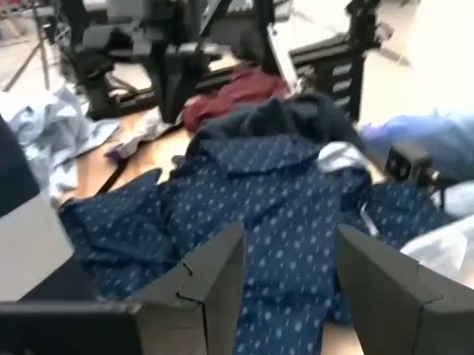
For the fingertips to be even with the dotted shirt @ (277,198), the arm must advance 17 cm.
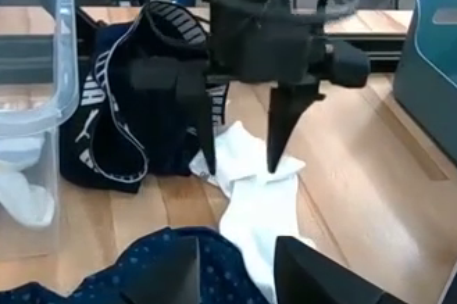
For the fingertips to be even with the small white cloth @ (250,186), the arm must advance 30 cm.
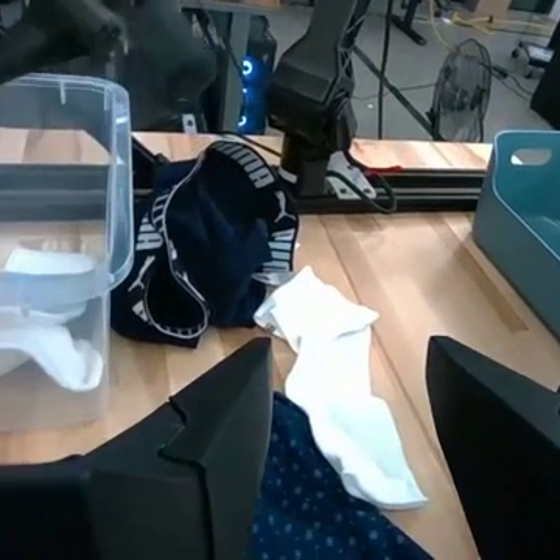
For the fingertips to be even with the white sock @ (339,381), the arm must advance 26 cm.
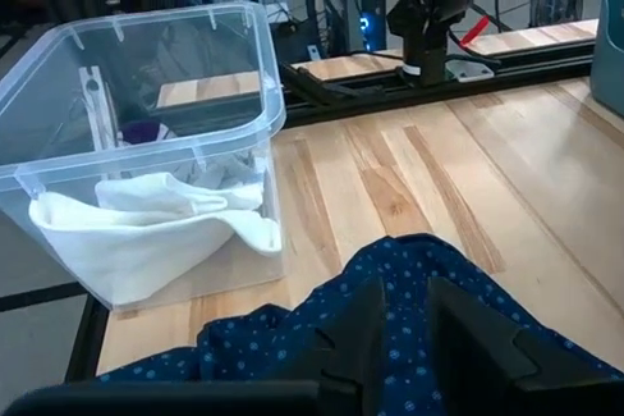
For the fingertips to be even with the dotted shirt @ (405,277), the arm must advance 17 cm.
